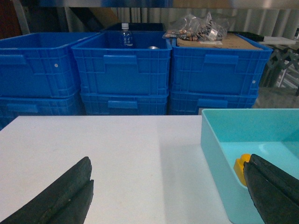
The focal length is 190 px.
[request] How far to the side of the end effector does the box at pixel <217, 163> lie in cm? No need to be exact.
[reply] Roughly 11 centimetres to the right for the box at pixel <217, 163>.
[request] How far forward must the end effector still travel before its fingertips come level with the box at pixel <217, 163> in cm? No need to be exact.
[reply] Roughly 19 centimetres ahead of the tips.
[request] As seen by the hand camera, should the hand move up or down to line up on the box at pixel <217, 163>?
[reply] Move down in the image.
